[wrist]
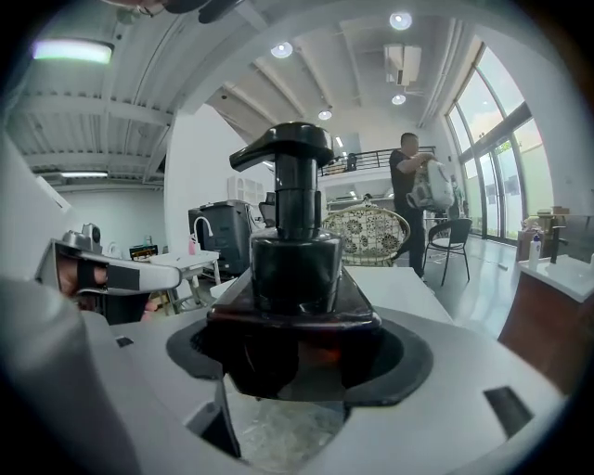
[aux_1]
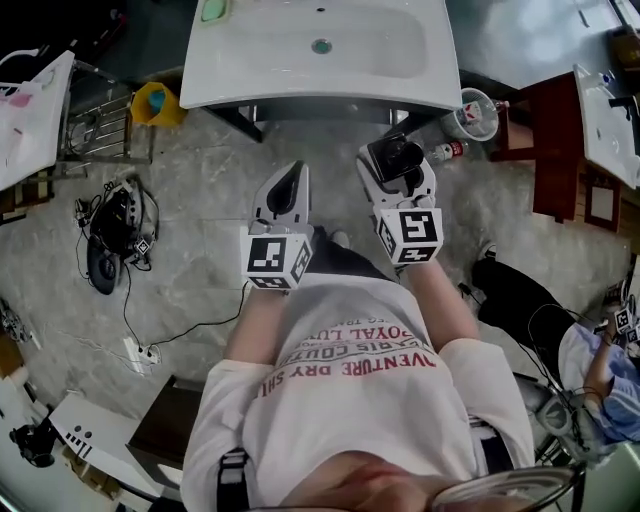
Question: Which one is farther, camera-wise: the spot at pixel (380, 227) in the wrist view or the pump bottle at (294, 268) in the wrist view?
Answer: The spot at pixel (380, 227) in the wrist view

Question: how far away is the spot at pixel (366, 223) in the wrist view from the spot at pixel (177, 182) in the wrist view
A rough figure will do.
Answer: 190 cm

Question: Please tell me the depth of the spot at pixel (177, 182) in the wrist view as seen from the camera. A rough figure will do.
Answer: 127 cm

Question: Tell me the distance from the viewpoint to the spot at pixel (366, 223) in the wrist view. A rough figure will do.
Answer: 61 cm

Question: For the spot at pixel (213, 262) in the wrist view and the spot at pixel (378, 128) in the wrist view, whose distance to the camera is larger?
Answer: The spot at pixel (378, 128) in the wrist view

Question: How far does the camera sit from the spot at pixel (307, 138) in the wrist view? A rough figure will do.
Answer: 6 cm

